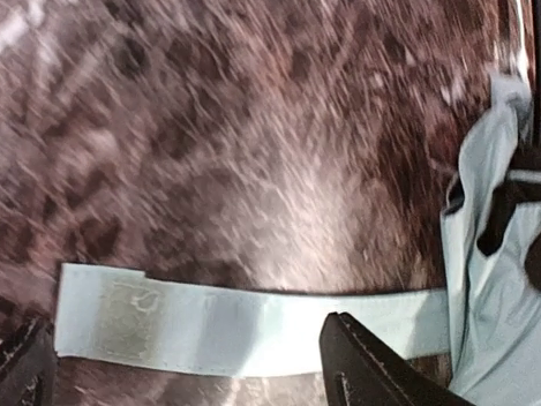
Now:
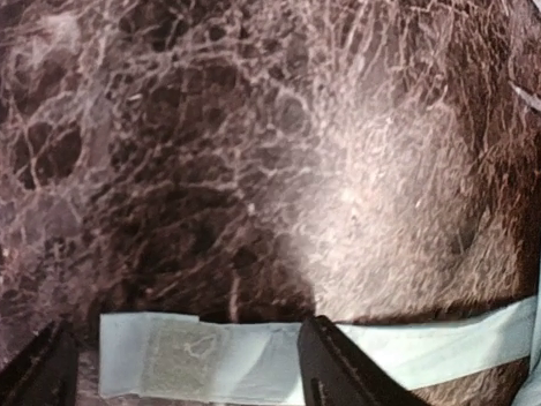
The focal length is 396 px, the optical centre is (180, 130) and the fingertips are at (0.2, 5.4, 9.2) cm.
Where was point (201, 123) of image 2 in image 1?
[211, 214]
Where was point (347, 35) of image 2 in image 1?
[308, 143]
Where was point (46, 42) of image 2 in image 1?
[93, 155]
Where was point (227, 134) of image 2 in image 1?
[230, 220]
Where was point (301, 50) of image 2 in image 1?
[277, 156]
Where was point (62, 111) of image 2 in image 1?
[108, 209]
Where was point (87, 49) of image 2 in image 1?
[126, 162]
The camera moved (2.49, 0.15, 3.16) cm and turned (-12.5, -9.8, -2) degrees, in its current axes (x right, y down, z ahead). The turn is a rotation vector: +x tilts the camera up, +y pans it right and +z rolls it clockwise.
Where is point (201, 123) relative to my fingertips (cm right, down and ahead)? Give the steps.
In image 1: (211, 214)
Lens distortion: small
Without the rotation = (211, 214) rotated by (12.5, 9.8, 2) degrees = (278, 130)
Disparity in x = 278 - 201 = 77 px
Pixels from centre = 278 - 180 = 98 px
Depth = (focal length · move right - pixels from centre · move ahead) / disparity = (396 · 2.49 - 98 · 3.16) / 77 = (986.04 - 309.68) / 77 = 676.36 / 77 = 8.8 cm
Right of the camera = (x - centre x) · depth / focal length = (201 - 180) · 8.8 / 396 = 0.5 cm
Down from the camera = (y - centre y) · depth / focal length = (123 - 130) · 8.8 / 396 = -0.2 cm
Offset = (right, down, depth) - fingertips = (0.5, -0.2, 8.8) - (0.2, 5.4, 9.2) = (0.3, -5.6, -0.4) cm
Between the fingers? no
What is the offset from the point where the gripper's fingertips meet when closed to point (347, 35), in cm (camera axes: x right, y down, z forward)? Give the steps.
In image 1: (308, 143)
Lens distortion: too large to triangulate
Depth by eye ≈ 8.6 cm
Right of the camera ≈ 3.9 cm
Down from the camera ≈ -2.2 cm
Offset = (right, down, depth) - fingertips = (3.9, -2.2, 8.6) - (0.2, 5.4, 9.2) = (3.7, -7.6, -0.6) cm
Between the fingers? no
